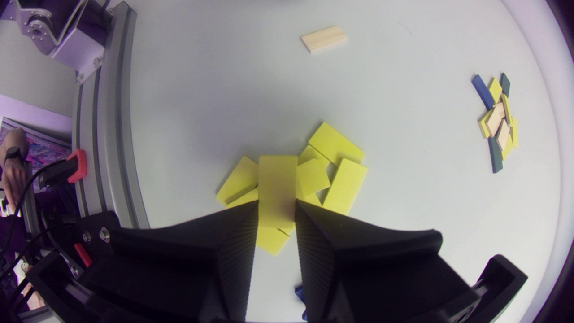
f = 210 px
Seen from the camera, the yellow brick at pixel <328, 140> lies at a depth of 15.1 cm.
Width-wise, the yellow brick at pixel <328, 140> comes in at 2.1 cm.
